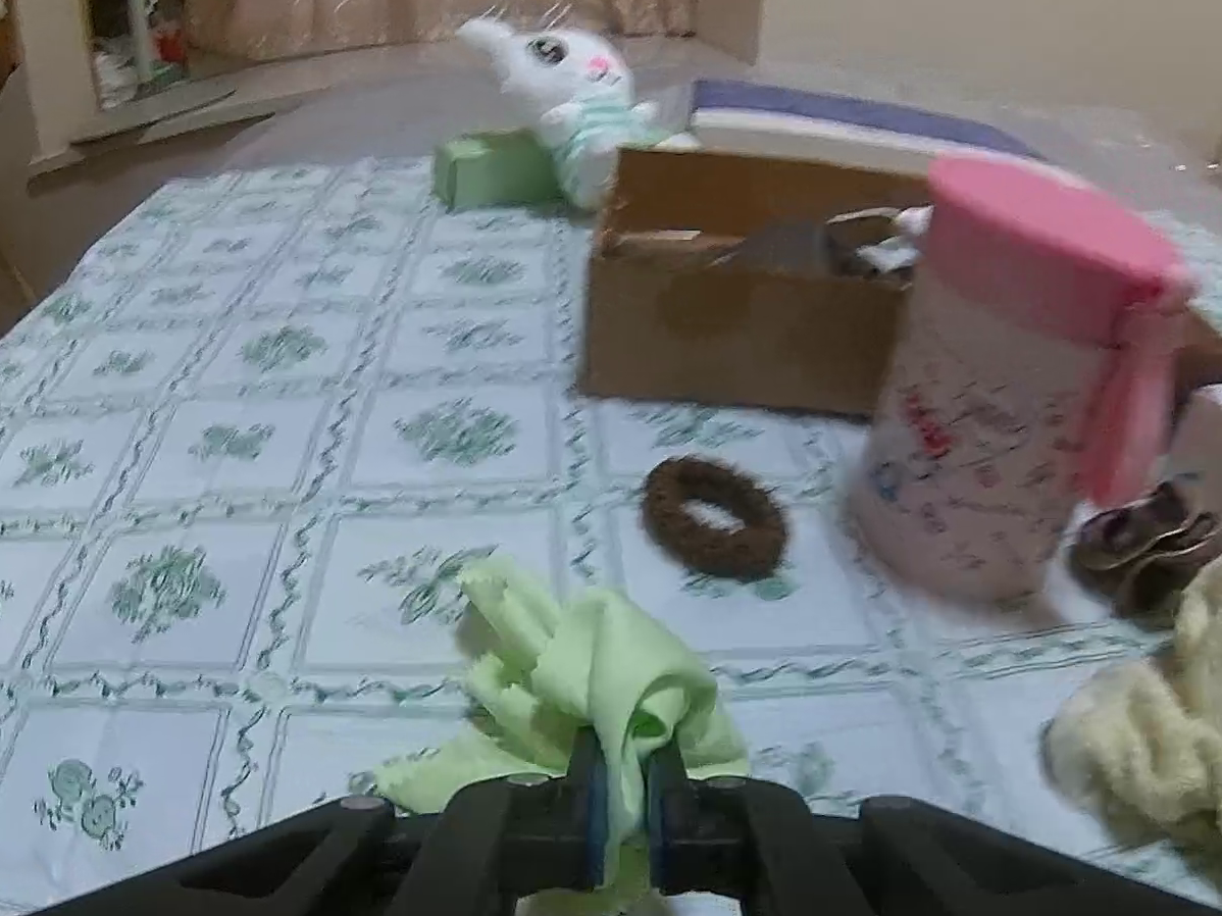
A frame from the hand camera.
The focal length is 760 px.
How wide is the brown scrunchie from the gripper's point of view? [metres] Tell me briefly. 0.054m or so.
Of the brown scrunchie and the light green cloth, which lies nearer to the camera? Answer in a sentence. Pretty sure it's the light green cloth.
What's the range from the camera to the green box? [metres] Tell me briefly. 0.500m or so.
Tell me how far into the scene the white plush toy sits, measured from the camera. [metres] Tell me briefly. Close to 0.453m.
